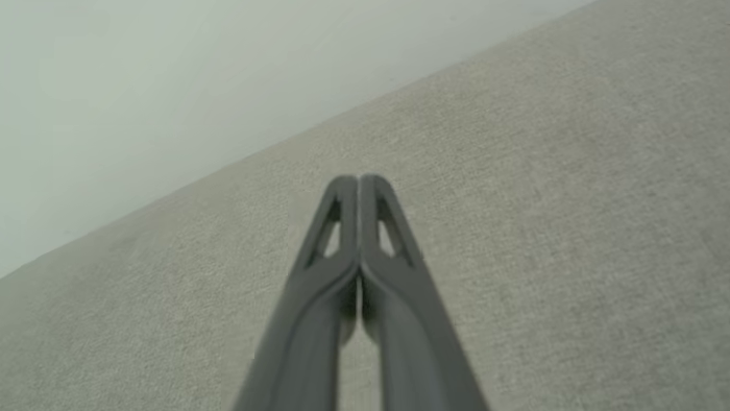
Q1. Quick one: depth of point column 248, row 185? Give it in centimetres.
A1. 46.1 centimetres

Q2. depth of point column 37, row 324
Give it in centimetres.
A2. 45.4 centimetres

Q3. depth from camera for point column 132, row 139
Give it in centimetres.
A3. 76.5 centimetres

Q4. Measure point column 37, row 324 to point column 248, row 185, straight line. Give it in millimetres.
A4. 227 millimetres

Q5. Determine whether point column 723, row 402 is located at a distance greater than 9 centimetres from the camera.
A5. yes

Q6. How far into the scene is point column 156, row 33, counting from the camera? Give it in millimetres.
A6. 657 millimetres

